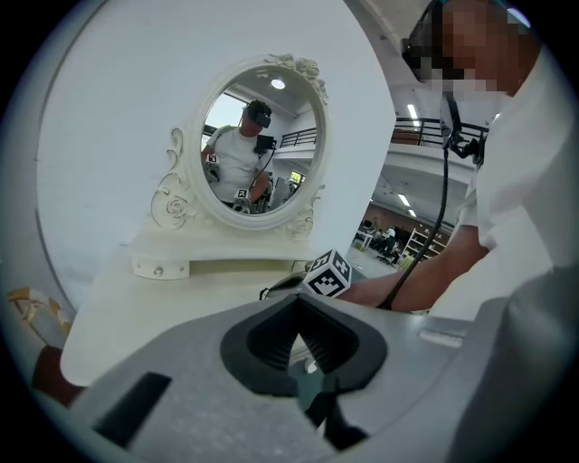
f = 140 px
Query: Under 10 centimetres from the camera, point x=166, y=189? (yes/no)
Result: no
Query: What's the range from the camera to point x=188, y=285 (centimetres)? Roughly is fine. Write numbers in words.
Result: thirty-four centimetres
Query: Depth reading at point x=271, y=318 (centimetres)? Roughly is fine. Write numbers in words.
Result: seven centimetres
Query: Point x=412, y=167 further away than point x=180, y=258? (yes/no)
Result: yes
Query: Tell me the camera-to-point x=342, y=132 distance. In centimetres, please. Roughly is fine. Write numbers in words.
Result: fifty-nine centimetres
